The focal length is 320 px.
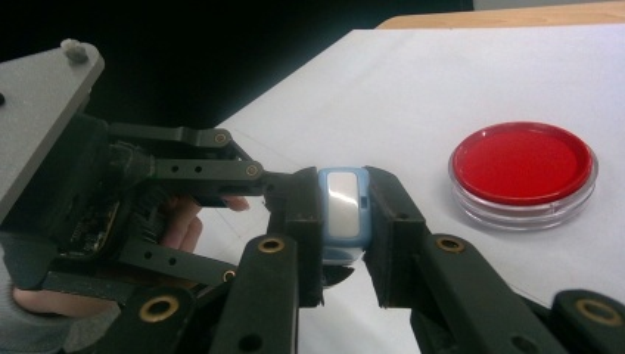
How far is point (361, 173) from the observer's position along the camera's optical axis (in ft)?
0.310

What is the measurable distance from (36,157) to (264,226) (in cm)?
21.9

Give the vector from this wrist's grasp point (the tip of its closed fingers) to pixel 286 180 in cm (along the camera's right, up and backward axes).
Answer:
(-1.9, 0.5, -2.0)

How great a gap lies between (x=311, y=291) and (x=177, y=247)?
0.404ft

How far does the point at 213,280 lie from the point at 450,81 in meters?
0.324

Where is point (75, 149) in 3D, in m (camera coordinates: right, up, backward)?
(-0.073, 0.008, -0.099)

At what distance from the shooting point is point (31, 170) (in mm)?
78

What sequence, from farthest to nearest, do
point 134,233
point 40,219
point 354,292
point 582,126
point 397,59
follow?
point 397,59 > point 582,126 > point 354,292 > point 134,233 > point 40,219

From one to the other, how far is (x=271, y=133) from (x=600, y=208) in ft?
1.063

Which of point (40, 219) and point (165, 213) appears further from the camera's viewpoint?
point (165, 213)

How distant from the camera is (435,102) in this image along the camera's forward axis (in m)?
0.326

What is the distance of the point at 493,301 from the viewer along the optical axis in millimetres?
54

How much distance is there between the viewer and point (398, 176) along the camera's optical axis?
0.888 ft

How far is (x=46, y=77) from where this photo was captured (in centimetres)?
8.4

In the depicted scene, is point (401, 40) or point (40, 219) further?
point (401, 40)

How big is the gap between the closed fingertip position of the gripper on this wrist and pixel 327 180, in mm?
20

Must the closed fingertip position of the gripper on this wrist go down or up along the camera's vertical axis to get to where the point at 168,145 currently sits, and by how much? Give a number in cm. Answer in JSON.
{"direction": "up", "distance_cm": 2.0}

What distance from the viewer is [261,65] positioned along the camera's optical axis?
586 mm

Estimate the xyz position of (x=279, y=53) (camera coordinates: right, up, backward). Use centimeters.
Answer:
(-6.1, 23.1, -60.4)

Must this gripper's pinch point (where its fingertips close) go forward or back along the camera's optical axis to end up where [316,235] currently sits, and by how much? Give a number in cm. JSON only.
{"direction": "back", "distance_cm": 3.8}

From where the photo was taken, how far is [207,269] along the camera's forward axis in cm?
11.9

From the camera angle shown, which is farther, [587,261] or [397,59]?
[397,59]

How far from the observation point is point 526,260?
0.596ft

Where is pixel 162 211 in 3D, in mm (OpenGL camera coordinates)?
(-77, -18, -166)

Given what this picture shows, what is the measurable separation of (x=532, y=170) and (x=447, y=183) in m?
0.059

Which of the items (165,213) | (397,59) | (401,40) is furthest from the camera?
(401,40)

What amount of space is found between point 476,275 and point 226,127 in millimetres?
457
